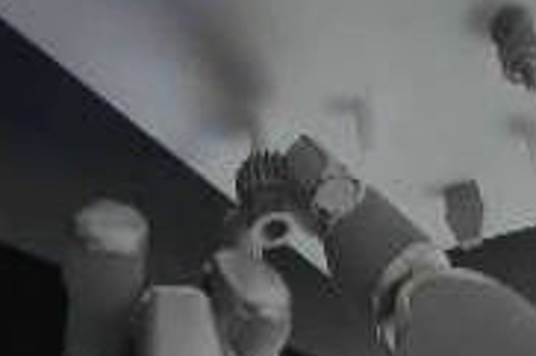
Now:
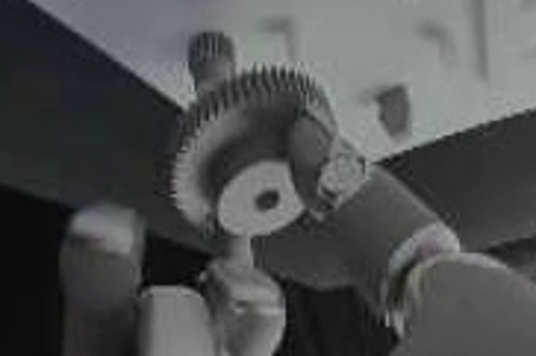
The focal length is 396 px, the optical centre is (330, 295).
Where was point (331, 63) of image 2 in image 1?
[403, 154]
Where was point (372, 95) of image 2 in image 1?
[439, 189]
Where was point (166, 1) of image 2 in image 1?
[217, 64]
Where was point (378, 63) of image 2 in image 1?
[457, 158]
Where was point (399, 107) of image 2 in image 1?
[470, 205]
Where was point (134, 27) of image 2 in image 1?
[173, 93]
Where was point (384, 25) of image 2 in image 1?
[473, 117]
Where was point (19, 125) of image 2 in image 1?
[30, 187]
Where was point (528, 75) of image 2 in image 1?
out of view
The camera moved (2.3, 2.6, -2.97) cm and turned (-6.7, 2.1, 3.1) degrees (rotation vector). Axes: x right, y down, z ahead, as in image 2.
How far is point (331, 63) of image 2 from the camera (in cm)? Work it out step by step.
Same point in image 1: (403, 154)
Lens distortion: too large to triangulate
Depth ≈ 19.2 cm
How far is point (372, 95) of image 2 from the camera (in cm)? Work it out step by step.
Same point in image 1: (439, 189)
Lens distortion: too large to triangulate
Depth ≈ 22.2 cm
